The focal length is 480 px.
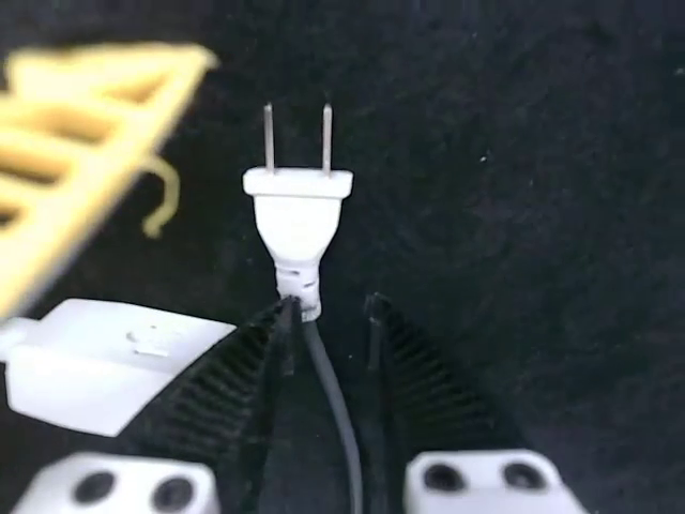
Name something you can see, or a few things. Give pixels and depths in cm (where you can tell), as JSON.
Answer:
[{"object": "two-prong plug", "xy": [298, 203], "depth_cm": 11.0}, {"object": "black worktop", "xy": [515, 161], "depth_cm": 11.3}, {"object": "white outlet socket", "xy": [108, 364], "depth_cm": 10.4}, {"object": "cord", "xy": [338, 407]}]

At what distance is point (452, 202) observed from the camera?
117 mm

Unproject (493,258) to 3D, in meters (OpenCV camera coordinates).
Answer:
(0.039, 0.002, 0.122)

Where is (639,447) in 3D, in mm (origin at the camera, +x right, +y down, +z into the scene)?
(88, 57, 141)

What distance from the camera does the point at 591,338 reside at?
12.9 centimetres

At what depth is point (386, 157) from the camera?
0.114 meters

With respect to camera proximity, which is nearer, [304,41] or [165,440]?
[165,440]

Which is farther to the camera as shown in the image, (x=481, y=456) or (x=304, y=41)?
(x=304, y=41)

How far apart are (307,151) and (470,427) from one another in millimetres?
68

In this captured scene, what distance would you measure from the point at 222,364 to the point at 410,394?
0.127ft

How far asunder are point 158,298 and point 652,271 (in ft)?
0.414

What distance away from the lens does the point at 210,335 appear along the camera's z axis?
4.69 inches

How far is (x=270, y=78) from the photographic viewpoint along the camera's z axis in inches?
4.26

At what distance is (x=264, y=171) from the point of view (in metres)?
0.110

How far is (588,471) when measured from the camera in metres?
0.145

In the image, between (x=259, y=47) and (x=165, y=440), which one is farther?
(x=259, y=47)

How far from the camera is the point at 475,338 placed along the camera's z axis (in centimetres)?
13.0

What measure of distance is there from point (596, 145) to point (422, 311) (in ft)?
0.186
